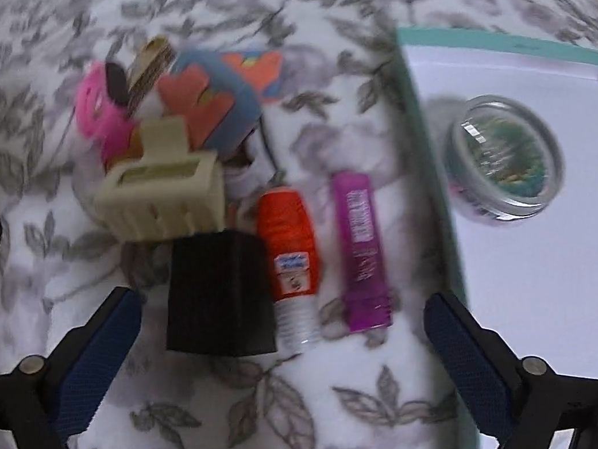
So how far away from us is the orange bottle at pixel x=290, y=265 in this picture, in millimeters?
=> The camera is 151 mm from the orange bottle at pixel x=290, y=265.
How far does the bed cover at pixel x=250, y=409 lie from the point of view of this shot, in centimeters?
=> Roughly 13.9 cm.
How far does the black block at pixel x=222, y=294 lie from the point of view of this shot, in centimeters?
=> It's 12.9 cm away.
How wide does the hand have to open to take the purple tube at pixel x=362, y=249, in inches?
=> 0.8 in wide.
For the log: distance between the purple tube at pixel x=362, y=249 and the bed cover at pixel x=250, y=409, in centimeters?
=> They're about 9.2 cm apart.
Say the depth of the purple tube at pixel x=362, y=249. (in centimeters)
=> Its depth is about 16.0 cm.
